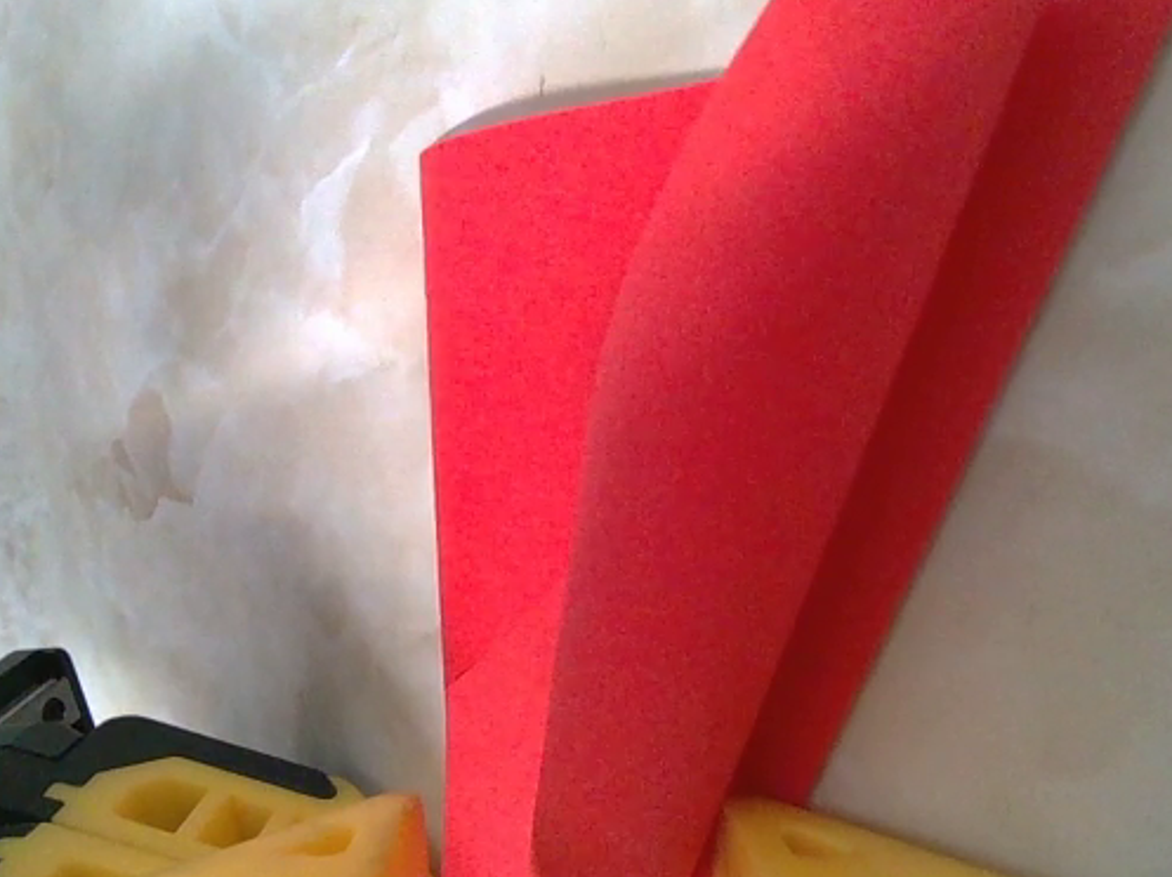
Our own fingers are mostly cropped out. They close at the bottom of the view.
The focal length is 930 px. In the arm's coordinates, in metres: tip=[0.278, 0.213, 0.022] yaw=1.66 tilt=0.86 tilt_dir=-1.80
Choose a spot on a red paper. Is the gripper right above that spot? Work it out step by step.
Red paper: pixel (739, 305)
Where the gripper would land: (575, 843)
Offset right in the picture ~ 0.019 m
Offset up in the picture ~ 0.054 m
Picture right, in the arm's axes = (cos(yaw), sin(yaw)) = (cos(1.66), sin(1.66)) = (-0.089, 0.996)
Picture up, in the arm's axes = (-sin(yaw), cos(yaw)) = (-0.996, -0.089)
Move = offset right * picture right + offset up * picture up = 0.019 * (-0.089, 0.996) + 0.054 * (-0.996, -0.089) = (-0.055, 0.014) m
Goal = tip + move = (0.278, 0.213) + (-0.055, 0.014) = (0.223, 0.227) m
Length of the move = sqrt((-0.055)**2 + 0.014**2) = 0.057 m
Lined up (within 0.02 m)? 0.057 >= 0.02, so no
